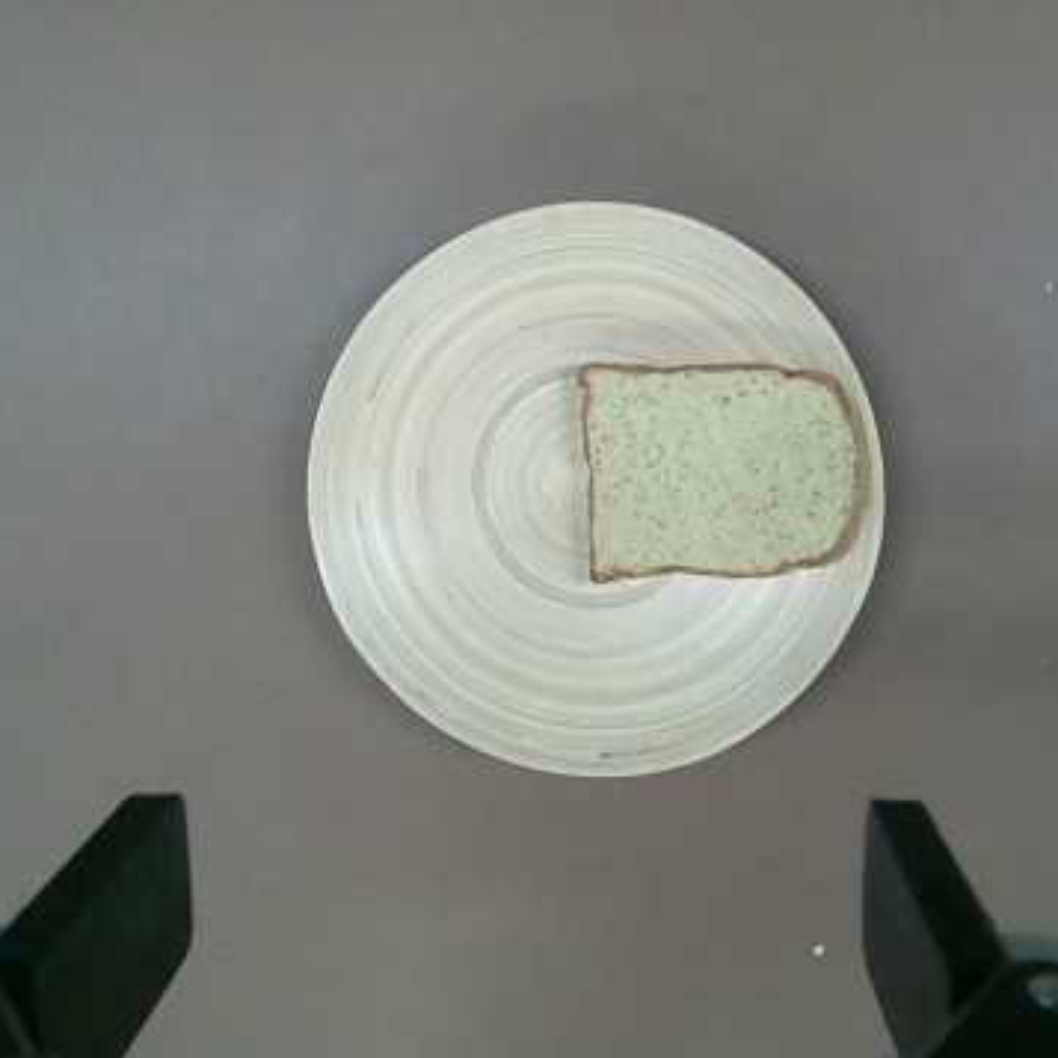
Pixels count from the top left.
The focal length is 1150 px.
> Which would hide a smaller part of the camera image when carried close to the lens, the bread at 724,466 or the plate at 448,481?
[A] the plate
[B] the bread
[B] the bread
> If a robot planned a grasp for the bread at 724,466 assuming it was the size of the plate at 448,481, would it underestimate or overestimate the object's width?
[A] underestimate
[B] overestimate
[B] overestimate
